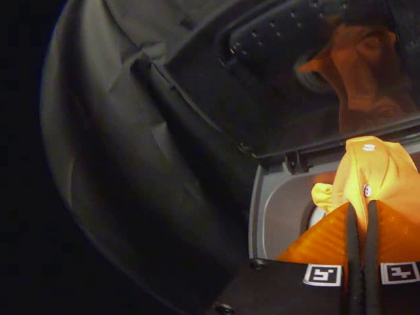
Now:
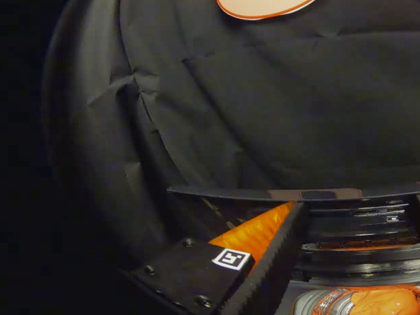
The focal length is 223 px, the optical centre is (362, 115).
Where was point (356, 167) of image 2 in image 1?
hidden
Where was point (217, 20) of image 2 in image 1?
out of view
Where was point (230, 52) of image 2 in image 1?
out of view
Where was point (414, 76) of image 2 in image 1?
out of view
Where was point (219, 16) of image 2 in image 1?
out of view
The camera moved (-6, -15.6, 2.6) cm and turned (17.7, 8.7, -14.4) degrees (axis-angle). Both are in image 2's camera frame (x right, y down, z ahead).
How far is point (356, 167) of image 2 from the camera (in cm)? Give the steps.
In image 1: hidden, so can't triangulate
Depth ≈ 59.3 cm
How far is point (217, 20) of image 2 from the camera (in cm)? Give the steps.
In image 1: out of view, so can't triangulate
Depth ≈ 39.3 cm
